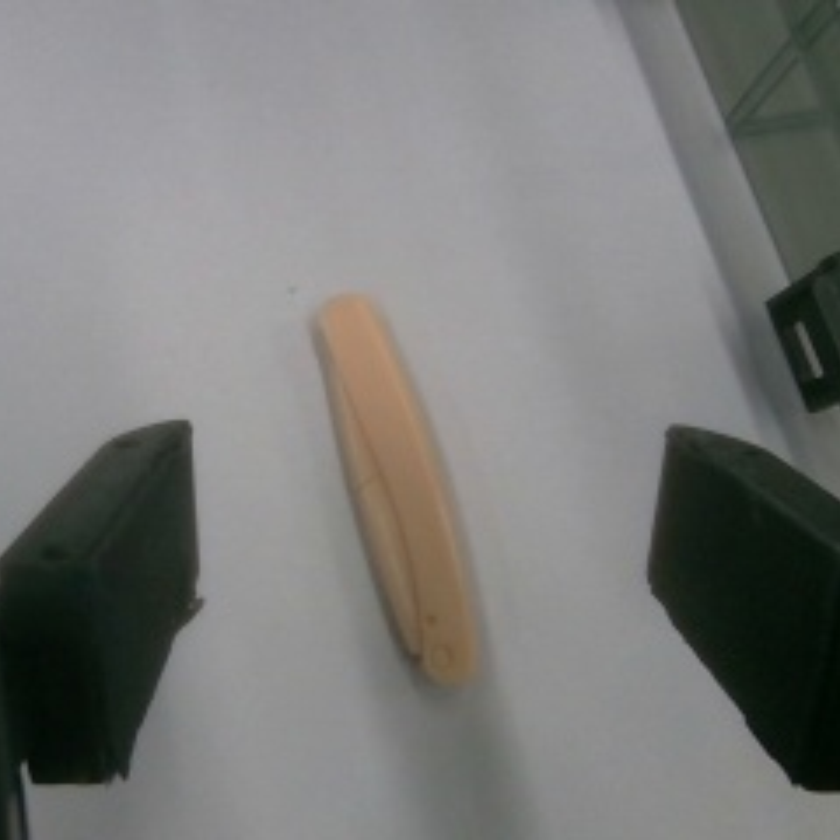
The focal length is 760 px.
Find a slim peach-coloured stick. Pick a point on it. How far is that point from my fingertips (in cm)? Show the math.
Where the fingertips would meet: at (415, 464), depth ≈ 11.2 cm
Slim peach-coloured stick: at (397, 481), depth ≈ 15.1 cm
Forward = object depth - fingertip depth = 15.1 - 11.2 = 3.9 cm
Right of the fingertips ≈ -0.1 cm
Down from the fingertips ≈ 0.6 cm
Total distance = √(forward² + right² + down²) = √(3.9² + (-0.1)² + 0.6²) = 3.9 cm
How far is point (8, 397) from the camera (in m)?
0.158
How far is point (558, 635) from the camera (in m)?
0.153
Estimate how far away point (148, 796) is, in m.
0.141
